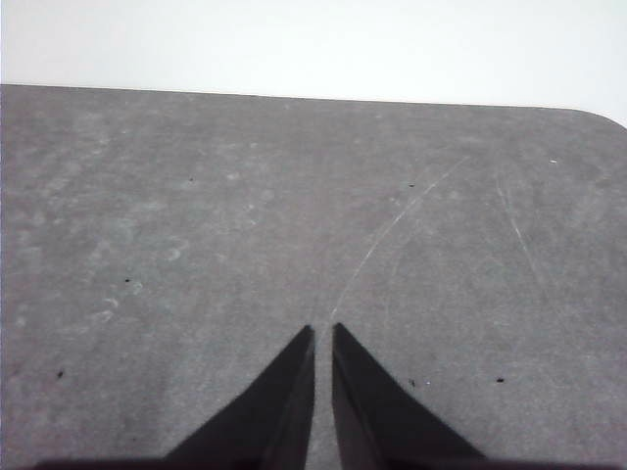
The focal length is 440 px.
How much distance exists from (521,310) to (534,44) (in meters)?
0.512

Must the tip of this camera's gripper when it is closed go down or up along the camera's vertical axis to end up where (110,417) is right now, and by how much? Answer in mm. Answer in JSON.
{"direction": "down", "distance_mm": 64}

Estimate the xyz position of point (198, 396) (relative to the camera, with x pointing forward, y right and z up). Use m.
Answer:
(0.240, -0.067, -0.088)

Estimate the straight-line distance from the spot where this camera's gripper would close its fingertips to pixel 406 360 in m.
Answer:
0.162

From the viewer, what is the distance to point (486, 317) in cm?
30.5

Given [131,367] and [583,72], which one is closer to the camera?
[131,367]

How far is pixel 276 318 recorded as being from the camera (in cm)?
29.2

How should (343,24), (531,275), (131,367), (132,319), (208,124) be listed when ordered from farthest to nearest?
(343,24)
(208,124)
(531,275)
(132,319)
(131,367)

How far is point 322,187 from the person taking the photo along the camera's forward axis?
1.474 ft

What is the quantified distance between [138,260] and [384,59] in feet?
1.620

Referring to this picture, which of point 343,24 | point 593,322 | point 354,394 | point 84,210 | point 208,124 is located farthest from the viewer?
point 343,24

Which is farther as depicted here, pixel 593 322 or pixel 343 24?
pixel 343 24

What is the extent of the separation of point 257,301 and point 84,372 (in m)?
0.109

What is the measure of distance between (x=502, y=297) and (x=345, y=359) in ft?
0.851

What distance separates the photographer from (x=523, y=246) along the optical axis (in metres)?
0.383

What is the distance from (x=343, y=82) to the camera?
2.237 ft

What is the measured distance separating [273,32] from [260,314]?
1.602 ft

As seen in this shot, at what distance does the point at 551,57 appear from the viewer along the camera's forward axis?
26.35 inches

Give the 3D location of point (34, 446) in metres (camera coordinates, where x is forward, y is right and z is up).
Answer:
(0.210, -0.137, -0.102)

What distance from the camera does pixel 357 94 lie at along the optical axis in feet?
2.276

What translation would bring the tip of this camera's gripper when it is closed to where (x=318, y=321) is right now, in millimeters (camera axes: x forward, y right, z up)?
(168, -3, -29)

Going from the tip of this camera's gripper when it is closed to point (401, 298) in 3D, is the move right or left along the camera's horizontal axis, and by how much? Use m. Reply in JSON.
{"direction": "right", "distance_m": 0.056}

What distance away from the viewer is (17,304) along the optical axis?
0.941 ft

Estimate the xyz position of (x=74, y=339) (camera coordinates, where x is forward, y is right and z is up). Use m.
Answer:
(0.266, -0.148, -0.063)

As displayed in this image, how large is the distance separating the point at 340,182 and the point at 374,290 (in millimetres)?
169

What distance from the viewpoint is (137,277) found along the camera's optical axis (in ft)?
1.037
